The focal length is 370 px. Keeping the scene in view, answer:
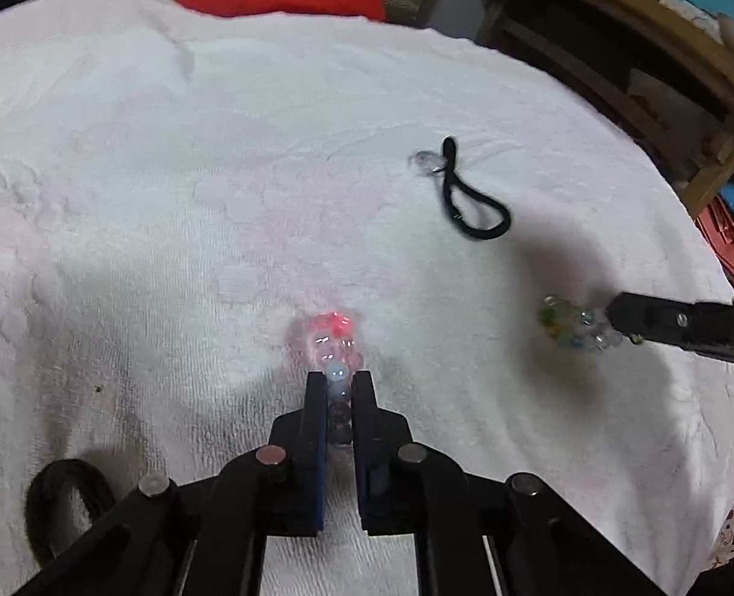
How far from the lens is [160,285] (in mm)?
142

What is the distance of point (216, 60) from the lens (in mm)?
274

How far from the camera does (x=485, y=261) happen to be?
0.619 feet

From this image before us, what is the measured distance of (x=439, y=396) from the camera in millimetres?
144

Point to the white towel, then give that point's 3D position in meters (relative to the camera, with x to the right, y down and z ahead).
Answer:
(151, 174), at (-0.118, -0.068, 0.171)

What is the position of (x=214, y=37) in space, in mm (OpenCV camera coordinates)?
(-160, -286, 308)

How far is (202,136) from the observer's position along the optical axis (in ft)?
0.65

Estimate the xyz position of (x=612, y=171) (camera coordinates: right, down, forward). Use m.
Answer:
(0.278, -0.136, 0.331)

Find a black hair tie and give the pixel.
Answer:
(468, 199)

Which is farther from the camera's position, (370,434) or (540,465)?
(540,465)

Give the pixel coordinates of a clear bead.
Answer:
(426, 162)

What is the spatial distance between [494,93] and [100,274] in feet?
1.34

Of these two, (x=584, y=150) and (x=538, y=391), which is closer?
(x=538, y=391)

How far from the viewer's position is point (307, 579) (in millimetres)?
96

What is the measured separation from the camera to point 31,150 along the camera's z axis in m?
0.17

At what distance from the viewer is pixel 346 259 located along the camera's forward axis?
0.17m

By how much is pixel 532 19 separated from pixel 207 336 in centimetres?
116.5

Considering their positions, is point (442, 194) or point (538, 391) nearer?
point (538, 391)

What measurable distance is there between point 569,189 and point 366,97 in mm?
181

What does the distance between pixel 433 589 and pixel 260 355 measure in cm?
11.1
